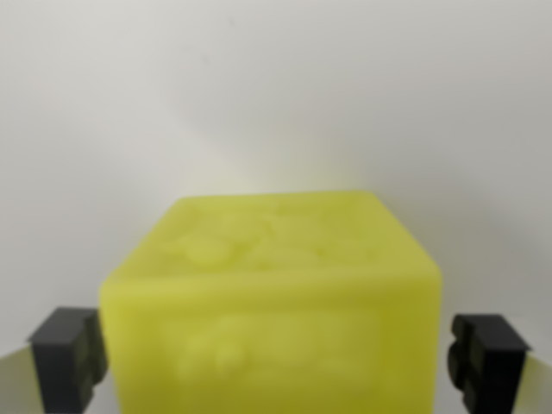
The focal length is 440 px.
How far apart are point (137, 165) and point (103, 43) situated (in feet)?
0.10

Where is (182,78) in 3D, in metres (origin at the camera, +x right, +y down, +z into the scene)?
(-0.026, -0.033, 0.112)

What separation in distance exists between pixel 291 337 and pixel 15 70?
9.7cm

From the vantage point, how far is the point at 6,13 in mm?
108

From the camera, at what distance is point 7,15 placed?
10.9cm

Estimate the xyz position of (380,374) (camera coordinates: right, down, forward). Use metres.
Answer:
(0.017, 0.030, 0.078)

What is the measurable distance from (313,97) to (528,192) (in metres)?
0.06

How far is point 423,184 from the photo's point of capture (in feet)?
0.38

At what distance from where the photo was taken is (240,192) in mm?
119

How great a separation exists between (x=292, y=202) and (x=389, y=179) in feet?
0.09

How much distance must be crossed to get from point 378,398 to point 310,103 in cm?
7.0

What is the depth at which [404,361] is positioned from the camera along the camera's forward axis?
0.08 m

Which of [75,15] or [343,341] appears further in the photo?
[75,15]

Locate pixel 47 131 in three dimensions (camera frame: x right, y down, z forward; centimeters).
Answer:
(-6.2, -2.0, 11.6)

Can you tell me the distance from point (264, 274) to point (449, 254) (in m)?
0.07

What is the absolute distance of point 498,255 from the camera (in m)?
0.12

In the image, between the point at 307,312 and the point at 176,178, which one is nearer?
the point at 307,312

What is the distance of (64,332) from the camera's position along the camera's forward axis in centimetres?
9.1

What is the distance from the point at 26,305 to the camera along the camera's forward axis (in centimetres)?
12.8

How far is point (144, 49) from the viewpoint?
0.11m
